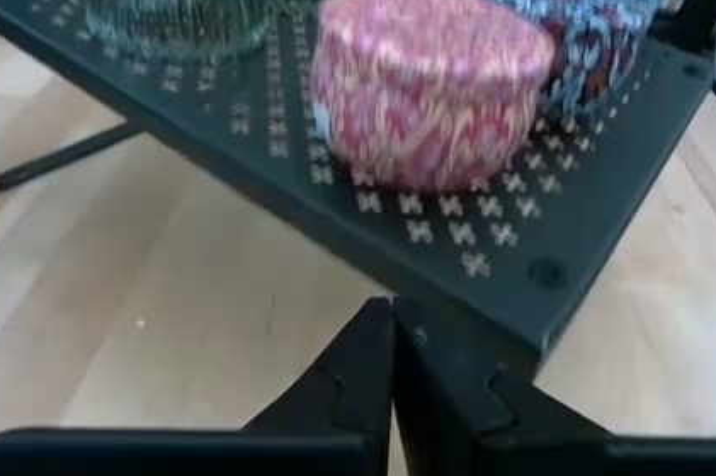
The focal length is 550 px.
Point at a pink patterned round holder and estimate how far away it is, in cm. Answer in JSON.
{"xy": [431, 60], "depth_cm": 12.2}
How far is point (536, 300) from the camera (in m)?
0.125
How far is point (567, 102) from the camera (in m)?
0.172
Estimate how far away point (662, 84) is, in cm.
22.3
